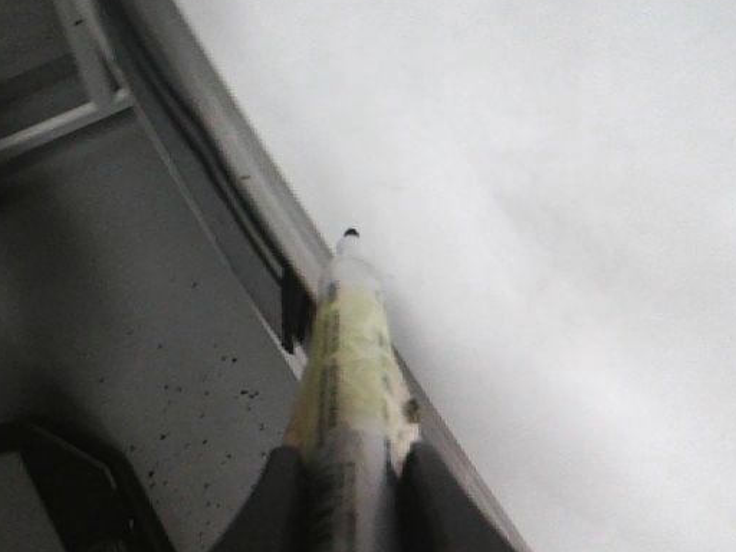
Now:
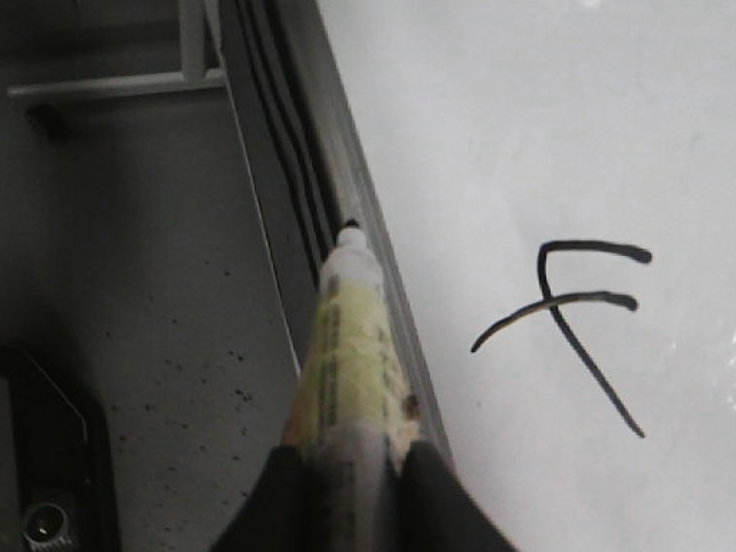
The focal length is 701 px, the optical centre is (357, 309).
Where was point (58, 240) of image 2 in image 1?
[25, 305]
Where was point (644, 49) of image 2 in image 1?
out of view
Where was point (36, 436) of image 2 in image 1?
[63, 494]
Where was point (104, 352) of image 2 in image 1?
[105, 397]
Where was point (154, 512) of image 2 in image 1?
[202, 531]
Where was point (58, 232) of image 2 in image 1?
[23, 297]
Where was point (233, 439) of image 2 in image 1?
[255, 439]
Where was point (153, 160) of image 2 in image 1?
[91, 199]
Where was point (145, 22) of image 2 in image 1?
[39, 66]
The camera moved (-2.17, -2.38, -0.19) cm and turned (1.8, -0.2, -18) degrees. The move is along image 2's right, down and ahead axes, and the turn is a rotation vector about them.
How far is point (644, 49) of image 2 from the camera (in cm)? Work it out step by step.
Same point in image 1: out of view, so can't triangulate
Estimated depth ≈ 23.9 cm
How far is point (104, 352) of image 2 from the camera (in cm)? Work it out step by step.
Same point in image 1: (105, 397)
Lens distortion: small
Corrected for the turn = (105, 397) rotated by (-1.8, 0.2, 18) degrees = (89, 337)
Parallax in x = 89 - 104 = -15 px
Pixels from centre = 89 - 357 = -268 px
Depth = (focal length · move right - pixels from centre · move ahead) / parallax = (701 · (-2.17) - (-268) · (-0.19)) / (-15) = (-1521.17 - 50.92) / (-15) = -1572.09 / (-15) = 104.8 cm
